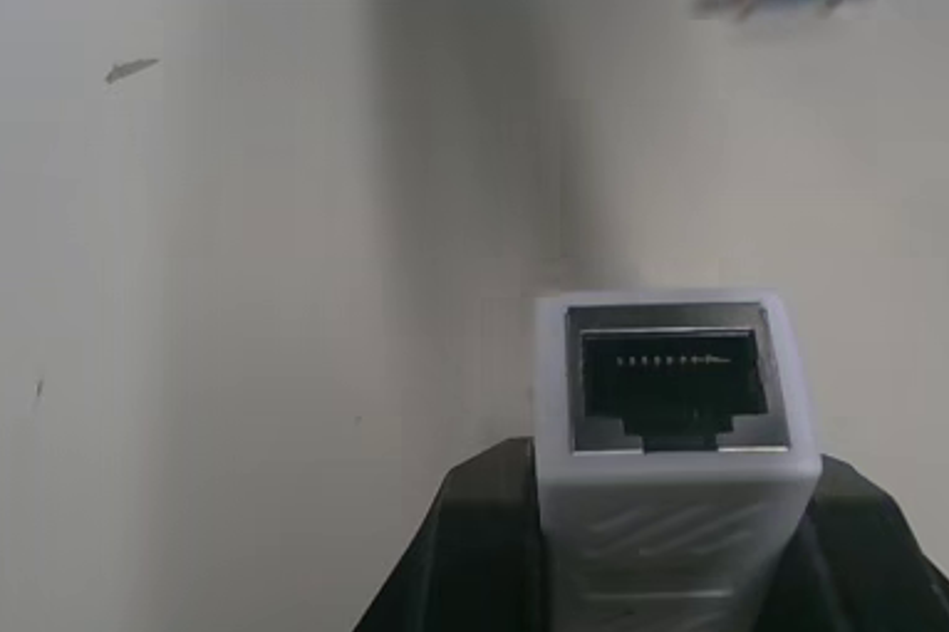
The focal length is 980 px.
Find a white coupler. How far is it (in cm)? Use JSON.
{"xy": [667, 462], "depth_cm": 7.2}
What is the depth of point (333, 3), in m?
0.140
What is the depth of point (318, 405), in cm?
11.0
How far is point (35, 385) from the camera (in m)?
0.111
